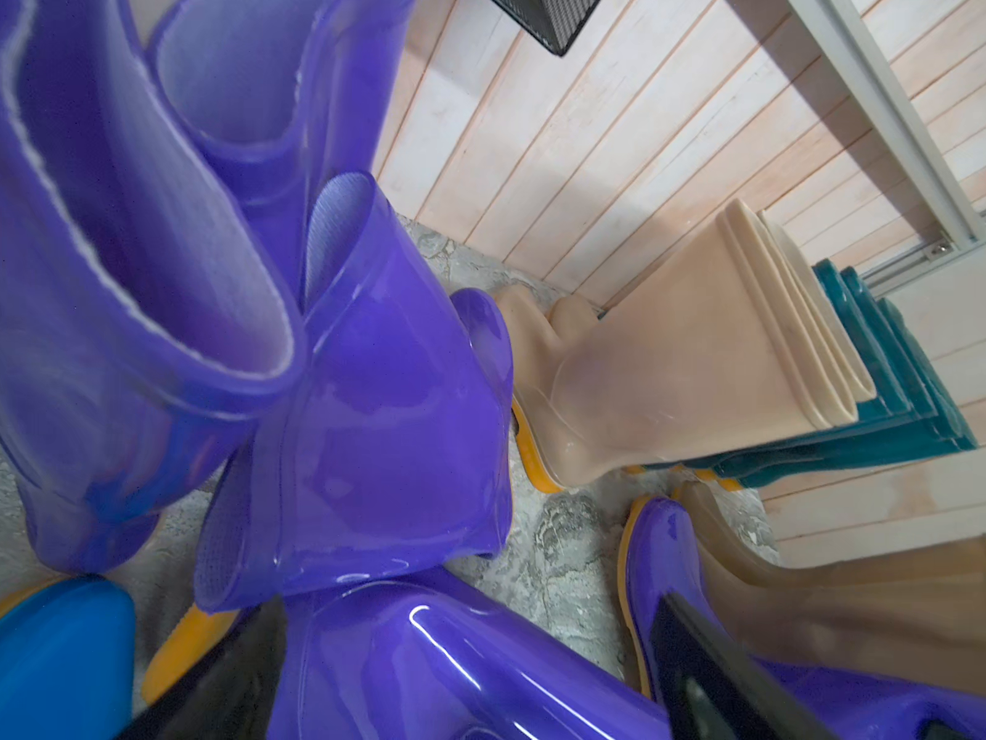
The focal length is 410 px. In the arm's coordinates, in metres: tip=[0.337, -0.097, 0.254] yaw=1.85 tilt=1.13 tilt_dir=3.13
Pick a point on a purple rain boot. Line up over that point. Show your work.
Purple rain boot: at (868, 707)
Spot straight below the gripper: (314, 640)
Gap right in the image ≈ 0.306 m
Gap up in the image ≈ -0.028 m
Image right, in the arm's axes = (cos(yaw), sin(yaw)) = (cos(1.85), sin(1.85)) = (-0.276, 0.961)
Image up, in the arm's axes = (-sin(yaw), cos(yaw)) = (-0.961, -0.276)
Move = gap right × image right + gap up × image up = 0.306 × (-0.276, 0.961) + (-0.028) × (-0.961, -0.276) = (-0.058, 0.302) m
Goal = tip + move = (0.337, -0.097) + (-0.058, 0.302) = (0.279, 0.205) m
Distance to move = √((-0.058)² + 0.302²) = 0.308 m
Already lined up (within 0.02 m)? 0.308 ≥ 0.02, so no
